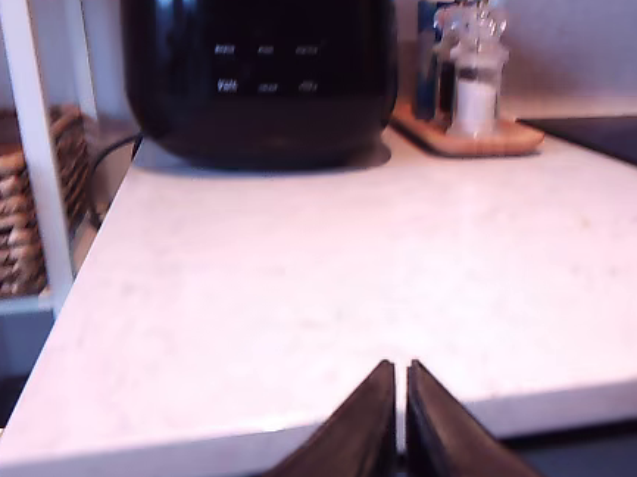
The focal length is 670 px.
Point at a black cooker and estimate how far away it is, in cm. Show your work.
Position in the image: (258, 24)
Edge pixels: (121, 29), (396, 29)
Apparent size = 396 - 121 = 275 px
Physical size ≈ 22.0 cm
Depth = focal length × physical size / apparent size = 670 × 22.0 / 275 = 53.6 cm
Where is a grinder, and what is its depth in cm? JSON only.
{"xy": [475, 66], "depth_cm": 64.6}
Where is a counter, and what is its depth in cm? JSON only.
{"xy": [394, 283], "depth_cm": 34.7}
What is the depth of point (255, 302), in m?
0.324
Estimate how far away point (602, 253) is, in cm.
39.2
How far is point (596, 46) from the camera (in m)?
0.928
